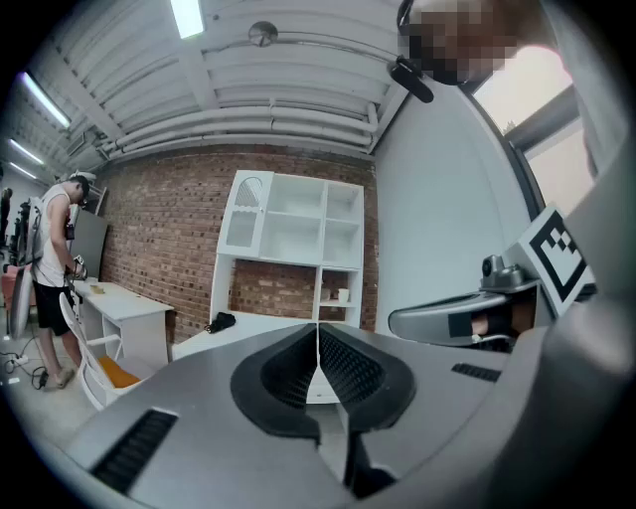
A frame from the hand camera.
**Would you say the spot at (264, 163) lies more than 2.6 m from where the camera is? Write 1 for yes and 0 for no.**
0

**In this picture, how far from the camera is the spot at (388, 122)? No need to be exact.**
1.1 m.

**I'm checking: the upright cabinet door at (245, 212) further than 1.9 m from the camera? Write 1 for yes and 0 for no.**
0

